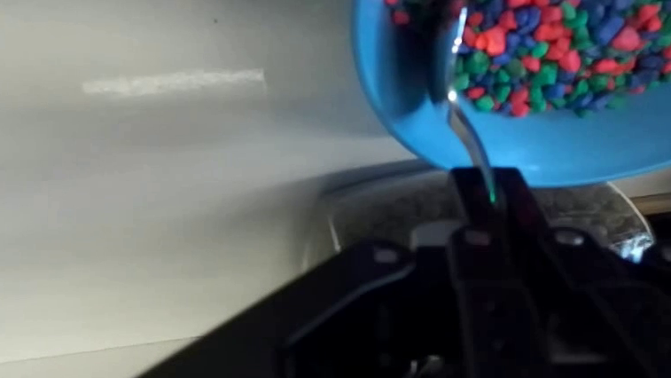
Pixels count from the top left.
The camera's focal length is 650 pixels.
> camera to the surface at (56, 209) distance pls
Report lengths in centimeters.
30.1
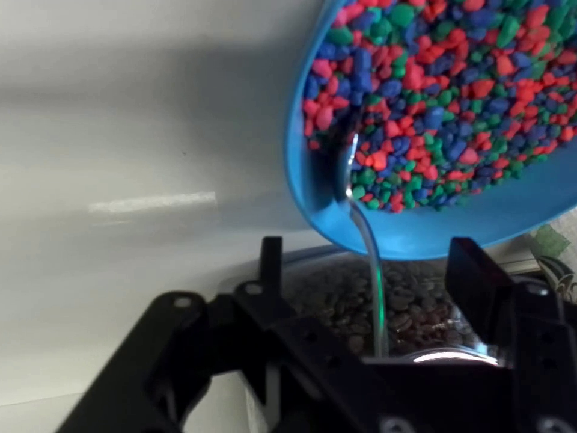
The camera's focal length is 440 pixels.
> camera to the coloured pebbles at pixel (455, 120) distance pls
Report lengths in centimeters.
19.7
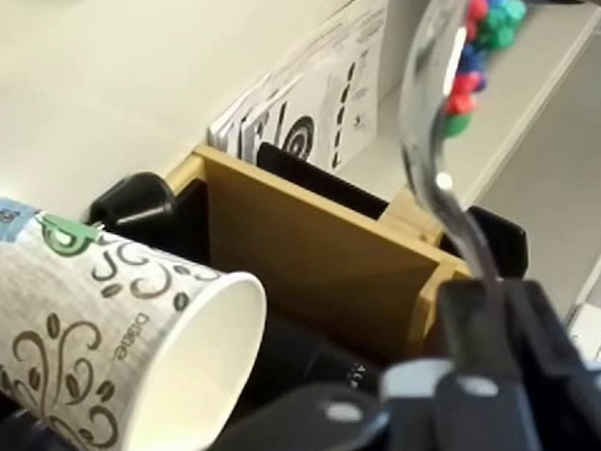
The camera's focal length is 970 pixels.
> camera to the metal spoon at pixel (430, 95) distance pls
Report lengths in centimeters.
17.2
